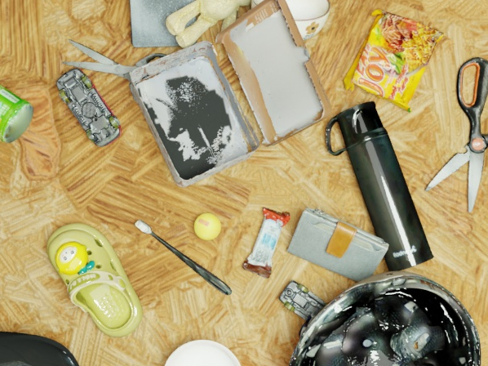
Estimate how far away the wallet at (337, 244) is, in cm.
107.8
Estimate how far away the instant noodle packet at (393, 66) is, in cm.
109.2
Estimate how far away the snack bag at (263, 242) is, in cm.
111.6
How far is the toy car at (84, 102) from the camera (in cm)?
111.4
